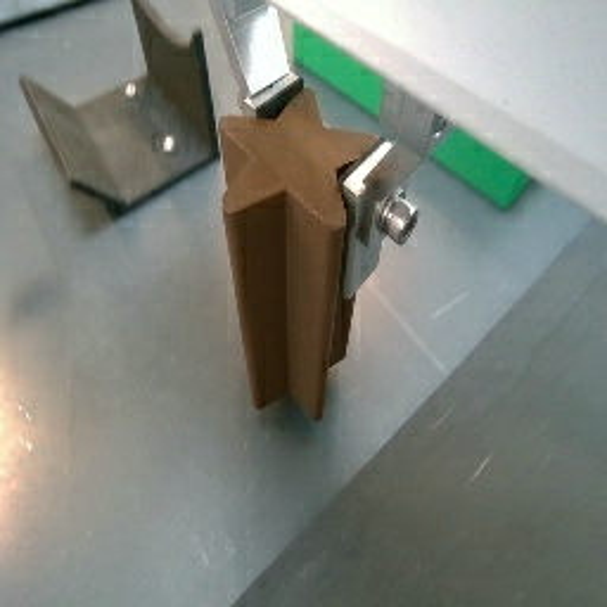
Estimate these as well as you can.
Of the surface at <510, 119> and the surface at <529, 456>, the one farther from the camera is the surface at <529, 456>.
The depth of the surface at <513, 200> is 27 cm.
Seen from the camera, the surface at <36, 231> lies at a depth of 26 cm.
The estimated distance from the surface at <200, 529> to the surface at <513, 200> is 26 cm.
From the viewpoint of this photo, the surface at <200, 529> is 17 cm away.
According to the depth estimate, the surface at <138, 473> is 18 cm from the camera.
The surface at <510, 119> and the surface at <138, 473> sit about 19 cm from each other.
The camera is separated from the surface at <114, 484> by 18 cm.
